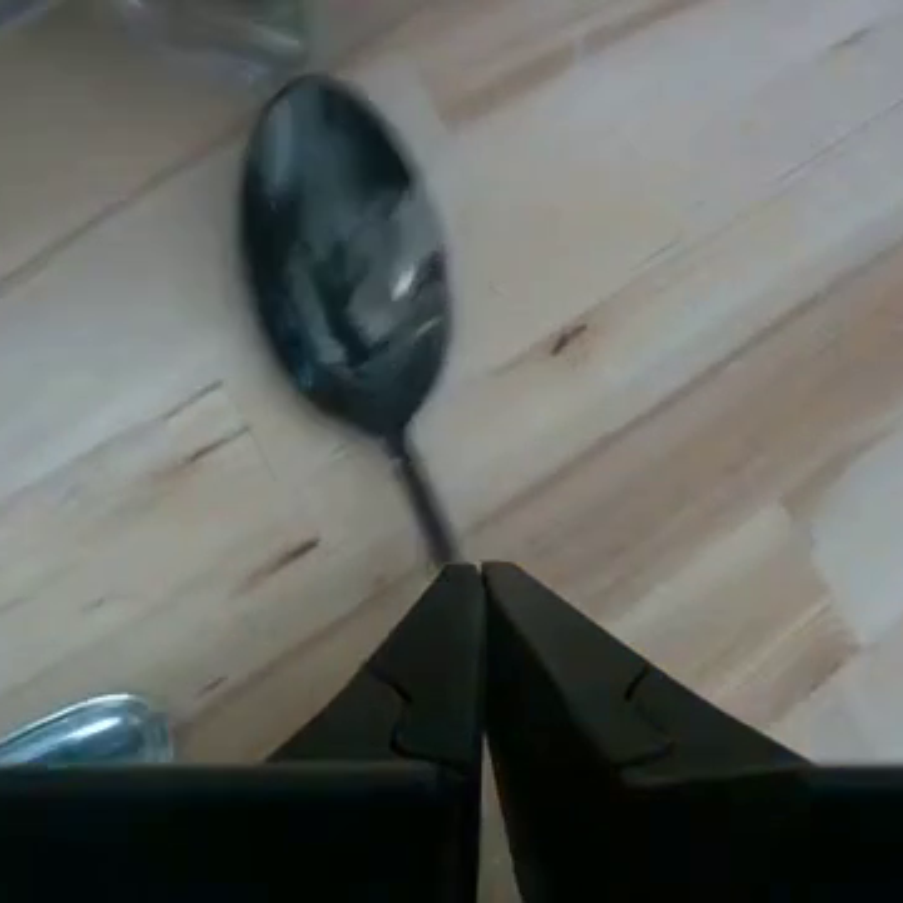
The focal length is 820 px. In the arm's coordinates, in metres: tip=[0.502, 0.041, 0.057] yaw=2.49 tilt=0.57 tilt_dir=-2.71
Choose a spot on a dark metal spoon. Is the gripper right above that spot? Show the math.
Dark metal spoon: pixel (339, 216)
Spot straight below the gripper: (382, 595)
Offset right in the image ≈ -0.013 m
Offset up in the image ≈ 0.070 m
Image right, in the arm's axes = (cos(yaw), sin(yaw)) = (cos(2.49), sin(2.49)) = (-0.795, 0.606)
Image up, in the arm's axes = (-sin(yaw), cos(yaw)) = (-0.606, -0.795)
Move = offset right × image right + offset up × image up = -0.013 × (-0.795, 0.606) + 0.070 × (-0.606, -0.795) = (-0.032, -0.064) m
Goal = tip + move = (0.502, 0.041) + (-0.032, -0.064) = (0.470, -0.023) m
Length of the move = √((-0.032)² + (-0.064)²) = 0.072 m
Lined up (within 0.02 m)? 0.072 ≥ 0.02, so no
